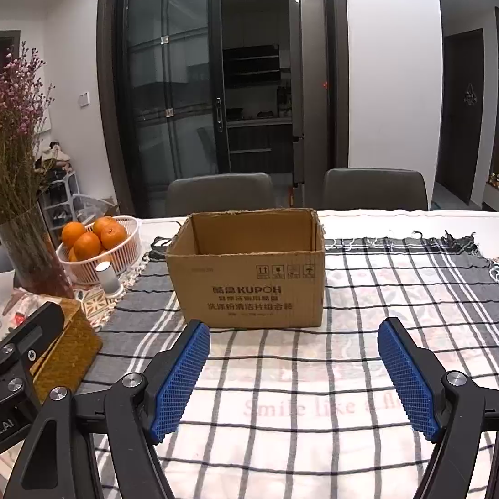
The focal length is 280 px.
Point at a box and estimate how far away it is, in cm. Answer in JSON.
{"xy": [238, 268], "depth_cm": 38.5}
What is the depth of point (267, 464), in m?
0.255
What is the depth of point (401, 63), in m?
1.263
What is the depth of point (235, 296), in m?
0.412
